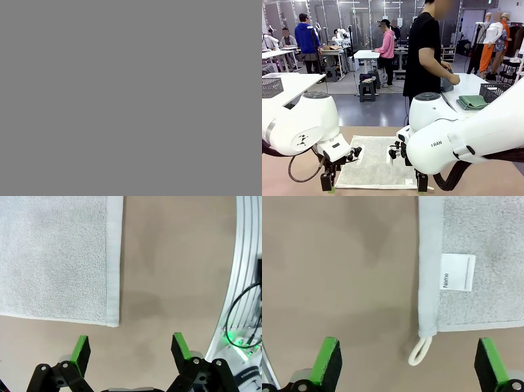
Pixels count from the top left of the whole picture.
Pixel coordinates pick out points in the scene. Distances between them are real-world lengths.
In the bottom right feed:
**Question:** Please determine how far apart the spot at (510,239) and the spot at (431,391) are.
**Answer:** 17.6 cm

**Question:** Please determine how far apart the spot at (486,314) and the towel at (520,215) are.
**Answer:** 9.1 cm

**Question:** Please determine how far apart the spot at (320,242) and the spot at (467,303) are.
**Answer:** 12.9 cm

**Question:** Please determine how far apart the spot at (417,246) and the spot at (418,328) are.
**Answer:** 7.4 cm

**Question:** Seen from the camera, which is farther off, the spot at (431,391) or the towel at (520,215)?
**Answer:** the spot at (431,391)

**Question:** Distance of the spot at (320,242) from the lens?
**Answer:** 17.4 cm

